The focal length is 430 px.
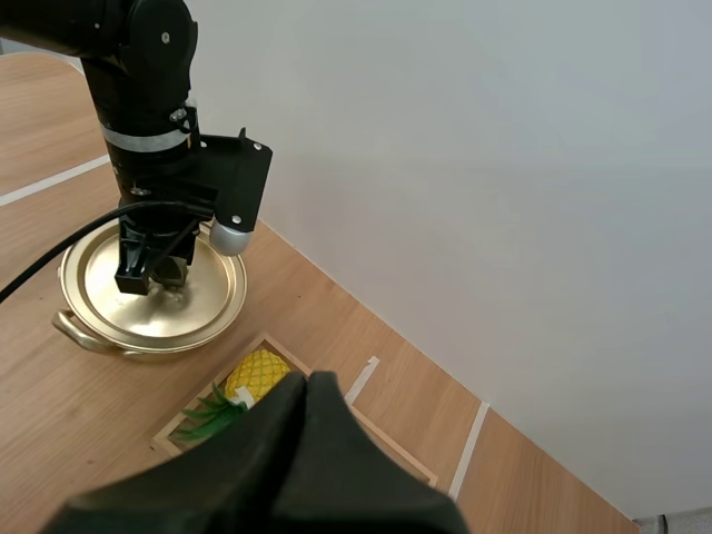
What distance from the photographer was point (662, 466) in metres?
0.510

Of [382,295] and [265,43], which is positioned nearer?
[265,43]

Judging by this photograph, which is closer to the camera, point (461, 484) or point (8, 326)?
point (8, 326)

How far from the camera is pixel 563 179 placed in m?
0.386

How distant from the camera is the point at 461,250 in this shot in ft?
1.583

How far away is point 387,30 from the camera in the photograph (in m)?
0.390

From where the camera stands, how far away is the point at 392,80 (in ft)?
1.355

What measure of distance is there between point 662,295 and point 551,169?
0.523 feet

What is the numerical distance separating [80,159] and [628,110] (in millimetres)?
611

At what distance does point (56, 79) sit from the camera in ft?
2.008

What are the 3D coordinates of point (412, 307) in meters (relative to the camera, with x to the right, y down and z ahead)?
(0.070, 0.048, 0.568)

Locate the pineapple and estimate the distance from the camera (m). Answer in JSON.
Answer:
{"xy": [257, 375], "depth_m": 0.420}

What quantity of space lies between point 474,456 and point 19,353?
511 mm

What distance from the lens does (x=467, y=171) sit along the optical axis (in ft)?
1.400

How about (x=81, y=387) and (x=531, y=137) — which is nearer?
(x=531, y=137)

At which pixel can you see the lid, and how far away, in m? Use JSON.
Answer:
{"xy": [213, 306], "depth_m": 0.439}

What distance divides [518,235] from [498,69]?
16.0 centimetres

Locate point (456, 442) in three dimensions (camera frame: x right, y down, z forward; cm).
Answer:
(12.4, 21.7, 54.5)

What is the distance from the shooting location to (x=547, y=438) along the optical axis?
0.579 meters
